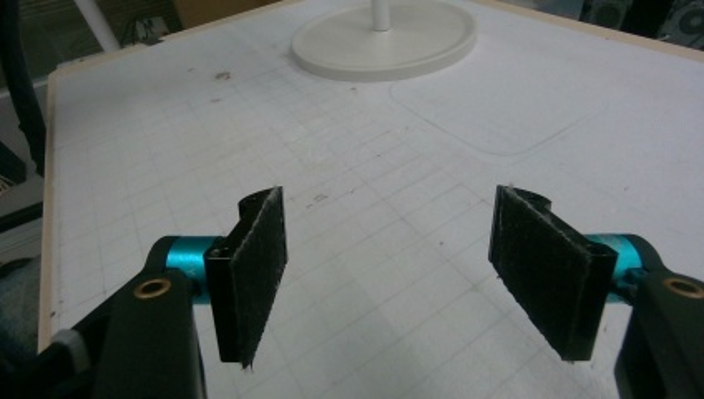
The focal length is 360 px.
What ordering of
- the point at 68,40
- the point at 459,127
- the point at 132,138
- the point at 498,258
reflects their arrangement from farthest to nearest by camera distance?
the point at 68,40, the point at 132,138, the point at 459,127, the point at 498,258

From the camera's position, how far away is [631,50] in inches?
13.10

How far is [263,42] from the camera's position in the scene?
452 millimetres

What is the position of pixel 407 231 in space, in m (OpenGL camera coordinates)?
(0.032, -0.019, -0.207)

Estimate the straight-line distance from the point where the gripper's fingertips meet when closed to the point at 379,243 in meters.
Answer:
0.093

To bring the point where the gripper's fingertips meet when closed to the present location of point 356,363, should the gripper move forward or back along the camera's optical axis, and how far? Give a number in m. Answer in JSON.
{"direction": "forward", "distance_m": 0.046}

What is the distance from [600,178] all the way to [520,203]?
176mm

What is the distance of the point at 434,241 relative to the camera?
20.0 cm

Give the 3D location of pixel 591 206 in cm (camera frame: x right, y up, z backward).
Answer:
(13.7, -0.4, -20.5)

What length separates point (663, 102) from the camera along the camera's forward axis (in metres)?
0.269

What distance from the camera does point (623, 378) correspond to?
2.57 inches

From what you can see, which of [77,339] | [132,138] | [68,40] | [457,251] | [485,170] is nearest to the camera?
[77,339]

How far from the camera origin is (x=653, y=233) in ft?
0.615

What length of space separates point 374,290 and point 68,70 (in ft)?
1.689

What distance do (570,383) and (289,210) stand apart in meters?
0.168

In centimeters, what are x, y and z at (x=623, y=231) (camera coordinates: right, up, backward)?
(14.5, -1.7, -19.1)

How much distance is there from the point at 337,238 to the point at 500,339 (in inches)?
3.86

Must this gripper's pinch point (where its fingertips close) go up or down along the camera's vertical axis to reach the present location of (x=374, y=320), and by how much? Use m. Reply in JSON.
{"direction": "down", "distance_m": 0.049}

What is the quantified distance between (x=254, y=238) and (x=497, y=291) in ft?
0.446

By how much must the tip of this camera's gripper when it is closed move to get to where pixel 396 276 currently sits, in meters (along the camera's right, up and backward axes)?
(0.014, -0.032, -0.074)

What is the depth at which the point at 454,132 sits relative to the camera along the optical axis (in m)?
0.270

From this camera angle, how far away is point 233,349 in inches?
2.82

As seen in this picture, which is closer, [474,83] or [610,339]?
[610,339]

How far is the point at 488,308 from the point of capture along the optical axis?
0.169m

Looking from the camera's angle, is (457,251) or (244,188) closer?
(457,251)

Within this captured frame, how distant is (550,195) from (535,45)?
0.719 feet

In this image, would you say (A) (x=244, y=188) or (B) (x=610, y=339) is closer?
(B) (x=610, y=339)
